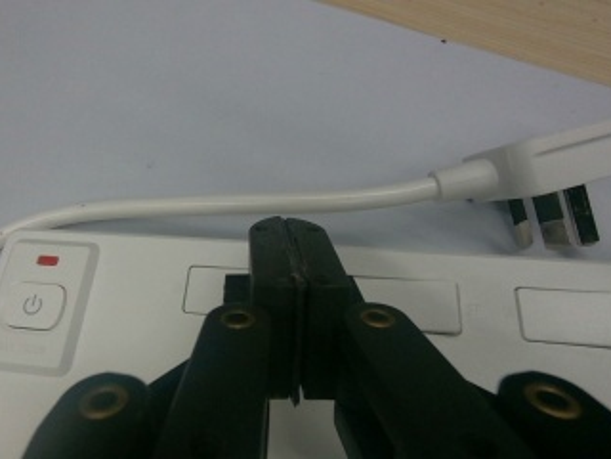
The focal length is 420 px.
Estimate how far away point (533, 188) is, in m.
0.113
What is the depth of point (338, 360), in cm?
7.4
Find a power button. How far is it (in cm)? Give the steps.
Position in the image: (35, 301)
Edges: (34, 284), (34, 329)
Apparent size = 329 - 284 = 45 px
Real size ≈ 1.3 cm
Depth = focal length * real size / apparent size = 420 * 1.3 / 45 = 12.1 cm
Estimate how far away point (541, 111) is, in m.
0.156
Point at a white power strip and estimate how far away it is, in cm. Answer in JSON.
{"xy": [100, 301], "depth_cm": 11.9}
